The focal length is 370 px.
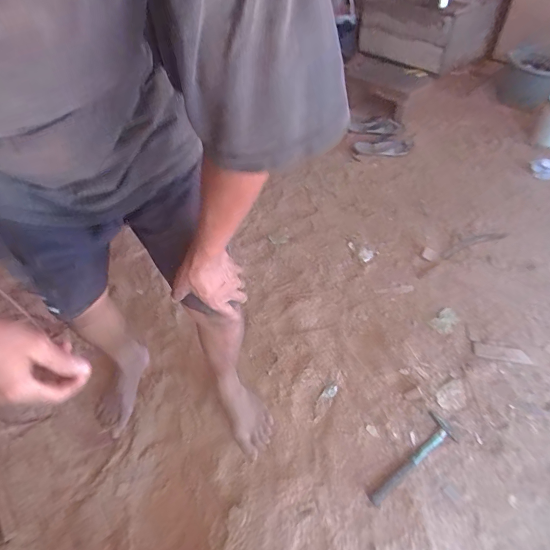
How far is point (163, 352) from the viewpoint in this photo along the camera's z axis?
43.92 inches

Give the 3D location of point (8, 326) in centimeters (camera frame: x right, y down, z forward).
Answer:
(-27.9, 5.4, 39.2)

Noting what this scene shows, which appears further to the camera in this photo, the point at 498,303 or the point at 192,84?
the point at 498,303

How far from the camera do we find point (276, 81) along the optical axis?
10.90 inches

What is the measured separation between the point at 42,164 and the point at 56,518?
81.2 centimetres

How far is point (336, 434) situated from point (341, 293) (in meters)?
0.418

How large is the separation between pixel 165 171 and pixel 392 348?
76.6 centimetres

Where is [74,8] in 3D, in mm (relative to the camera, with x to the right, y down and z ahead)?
(-122, -163, 228)

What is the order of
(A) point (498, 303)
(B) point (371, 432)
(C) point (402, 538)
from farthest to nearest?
(A) point (498, 303), (B) point (371, 432), (C) point (402, 538)

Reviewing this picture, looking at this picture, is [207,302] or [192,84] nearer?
[192,84]

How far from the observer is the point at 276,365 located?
1007 millimetres

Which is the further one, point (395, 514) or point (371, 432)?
point (371, 432)

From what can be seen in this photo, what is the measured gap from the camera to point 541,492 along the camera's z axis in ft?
2.629

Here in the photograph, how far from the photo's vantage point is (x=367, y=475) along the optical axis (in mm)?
844

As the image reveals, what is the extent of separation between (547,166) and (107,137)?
1504mm

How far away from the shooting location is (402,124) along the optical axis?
5.124 feet

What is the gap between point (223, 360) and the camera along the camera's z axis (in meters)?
0.843

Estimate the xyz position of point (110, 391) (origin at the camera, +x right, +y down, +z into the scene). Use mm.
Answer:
(-443, 315, 1008)

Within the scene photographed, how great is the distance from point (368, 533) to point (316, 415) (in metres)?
0.259

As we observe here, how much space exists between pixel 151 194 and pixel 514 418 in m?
0.951

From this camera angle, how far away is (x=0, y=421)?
0.927 meters

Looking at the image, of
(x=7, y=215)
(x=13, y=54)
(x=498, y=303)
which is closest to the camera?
(x=13, y=54)

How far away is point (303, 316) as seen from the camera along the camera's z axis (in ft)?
3.610
